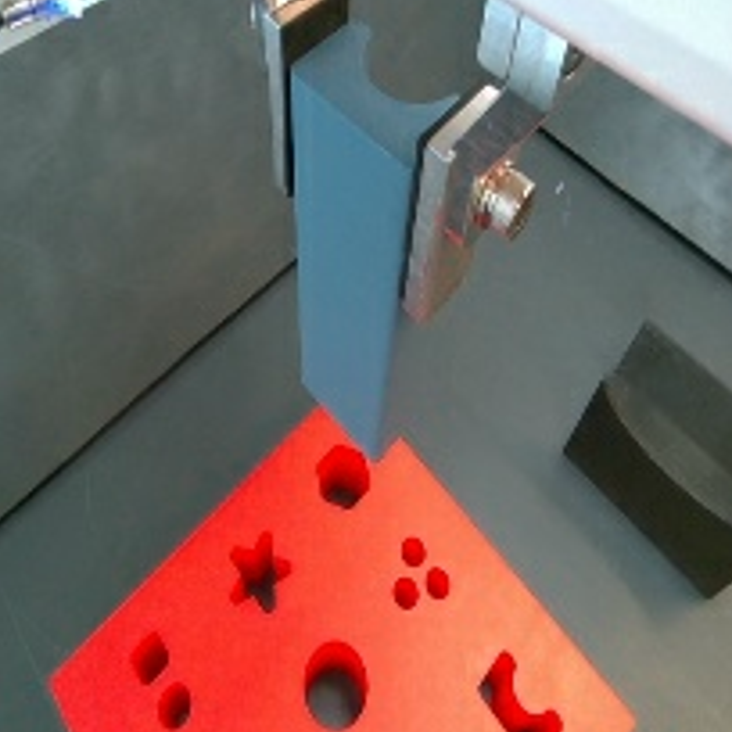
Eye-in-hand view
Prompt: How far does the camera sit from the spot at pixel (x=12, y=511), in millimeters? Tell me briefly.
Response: The estimated depth of the spot at pixel (x=12, y=511) from the camera is 388 mm.

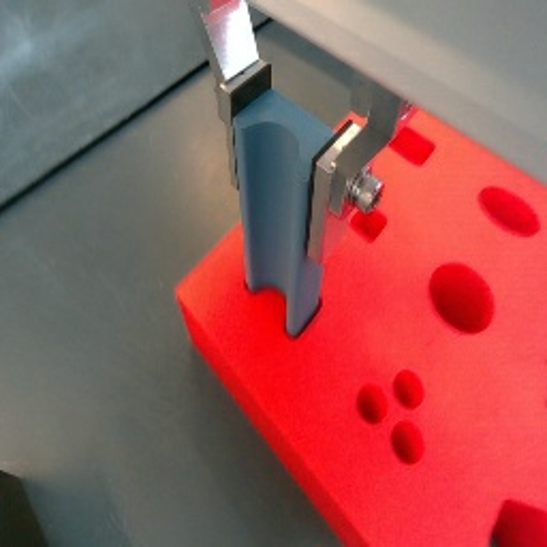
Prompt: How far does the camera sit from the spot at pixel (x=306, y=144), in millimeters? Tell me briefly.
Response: The estimated depth of the spot at pixel (x=306, y=144) from the camera is 122 mm.

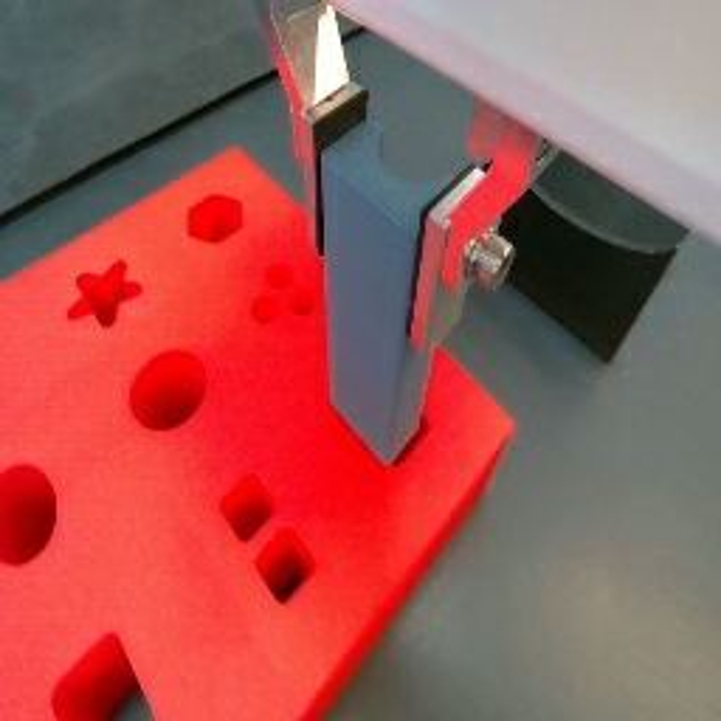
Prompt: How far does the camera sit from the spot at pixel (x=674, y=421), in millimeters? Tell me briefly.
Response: The estimated depth of the spot at pixel (x=674, y=421) from the camera is 267 mm.

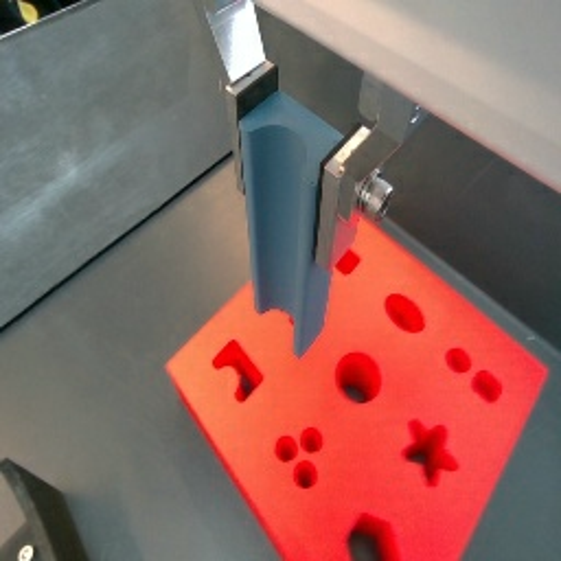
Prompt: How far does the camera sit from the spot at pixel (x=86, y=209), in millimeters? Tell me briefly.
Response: The estimated depth of the spot at pixel (x=86, y=209) from the camera is 415 mm.

